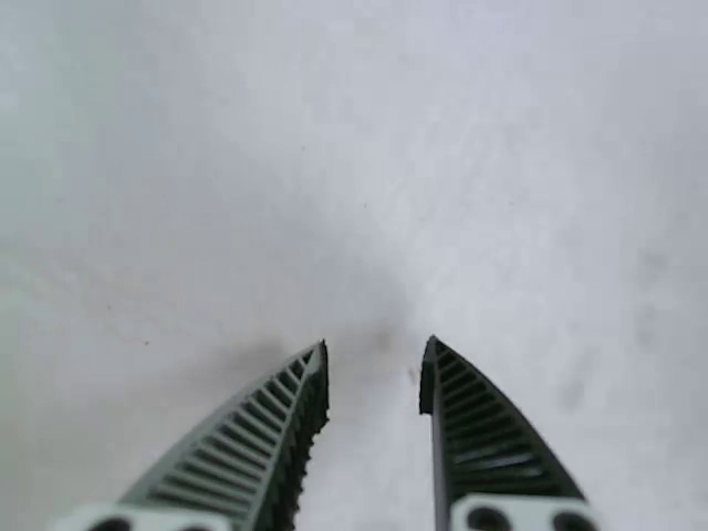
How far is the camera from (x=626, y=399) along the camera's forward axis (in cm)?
13.8

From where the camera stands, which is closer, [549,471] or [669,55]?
[549,471]

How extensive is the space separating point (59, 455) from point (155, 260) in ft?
0.191

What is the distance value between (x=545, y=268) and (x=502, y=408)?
6.0 cm

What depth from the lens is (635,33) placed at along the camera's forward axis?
0.140 meters

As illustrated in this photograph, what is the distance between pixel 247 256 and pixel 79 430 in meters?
0.065

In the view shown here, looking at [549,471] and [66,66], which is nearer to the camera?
[549,471]

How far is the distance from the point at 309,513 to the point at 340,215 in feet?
0.266

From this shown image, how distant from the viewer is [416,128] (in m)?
0.138

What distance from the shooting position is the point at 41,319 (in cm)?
13.5

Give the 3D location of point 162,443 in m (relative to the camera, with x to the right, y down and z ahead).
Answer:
(-0.052, 0.048, 0.135)

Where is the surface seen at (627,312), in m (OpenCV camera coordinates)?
(0.075, 0.013, 0.138)

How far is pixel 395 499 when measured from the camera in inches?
5.35

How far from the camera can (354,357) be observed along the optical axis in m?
0.136

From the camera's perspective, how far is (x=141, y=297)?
13.6 cm

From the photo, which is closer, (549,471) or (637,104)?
(549,471)

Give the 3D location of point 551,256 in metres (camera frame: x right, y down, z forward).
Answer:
(0.054, -0.003, 0.138)

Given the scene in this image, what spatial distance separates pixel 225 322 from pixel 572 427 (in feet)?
0.325

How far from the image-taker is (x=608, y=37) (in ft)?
0.458

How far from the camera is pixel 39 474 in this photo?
0.441 feet

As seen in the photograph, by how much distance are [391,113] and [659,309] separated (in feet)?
0.301
